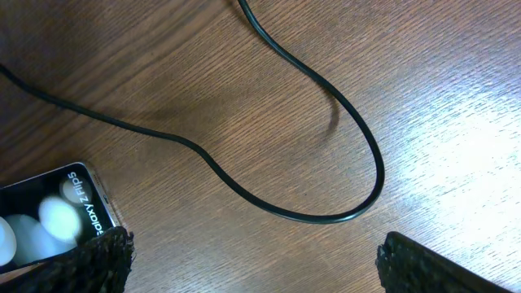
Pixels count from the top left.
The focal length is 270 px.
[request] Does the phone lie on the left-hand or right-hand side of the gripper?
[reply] left
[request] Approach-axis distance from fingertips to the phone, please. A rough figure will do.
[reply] ~10 centimetres
